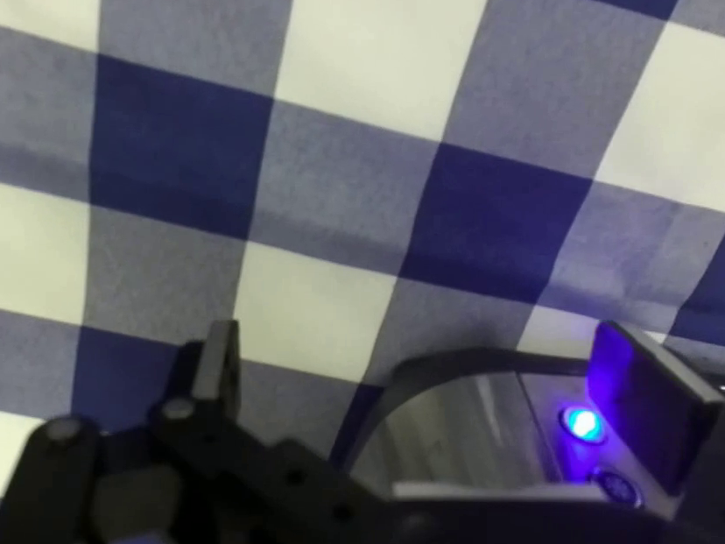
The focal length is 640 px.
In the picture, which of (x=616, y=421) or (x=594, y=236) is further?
(x=594, y=236)

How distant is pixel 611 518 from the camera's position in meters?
0.097

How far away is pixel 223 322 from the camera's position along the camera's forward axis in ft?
0.488

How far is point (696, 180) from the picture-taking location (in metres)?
0.188

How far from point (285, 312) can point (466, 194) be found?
63 millimetres

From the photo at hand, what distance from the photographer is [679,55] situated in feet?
0.559

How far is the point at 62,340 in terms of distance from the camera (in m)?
0.190

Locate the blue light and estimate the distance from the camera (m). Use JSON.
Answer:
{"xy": [582, 424], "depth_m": 0.167}

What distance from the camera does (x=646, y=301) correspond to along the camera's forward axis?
8.15 inches

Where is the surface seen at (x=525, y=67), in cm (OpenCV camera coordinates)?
(4.0, -5.2, 16.7)

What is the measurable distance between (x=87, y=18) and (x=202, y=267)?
2.83 inches

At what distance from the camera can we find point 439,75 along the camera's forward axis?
16.5 centimetres

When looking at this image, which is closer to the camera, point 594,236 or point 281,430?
point 594,236

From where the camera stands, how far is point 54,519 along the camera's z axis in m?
0.086

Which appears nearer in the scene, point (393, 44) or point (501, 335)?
point (393, 44)

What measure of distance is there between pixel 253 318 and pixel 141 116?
0.224ft

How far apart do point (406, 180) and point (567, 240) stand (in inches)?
2.04

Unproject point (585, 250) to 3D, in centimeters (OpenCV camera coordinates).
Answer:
(6.4, -0.6, 19.5)
